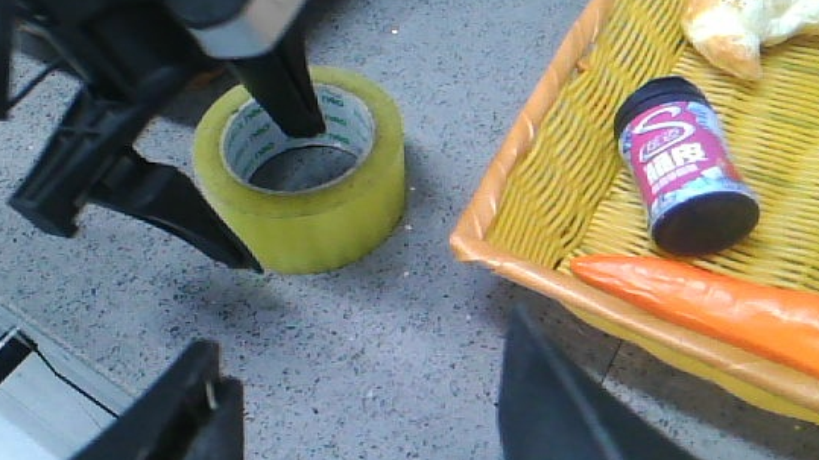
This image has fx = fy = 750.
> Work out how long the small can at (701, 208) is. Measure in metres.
around 0.087 metres
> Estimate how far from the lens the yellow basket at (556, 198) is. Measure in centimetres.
around 36.1 centimetres
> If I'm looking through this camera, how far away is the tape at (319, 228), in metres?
around 0.362 metres
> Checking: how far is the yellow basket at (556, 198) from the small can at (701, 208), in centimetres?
around 6.2 centimetres
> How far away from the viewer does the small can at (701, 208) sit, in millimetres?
around 335 millimetres
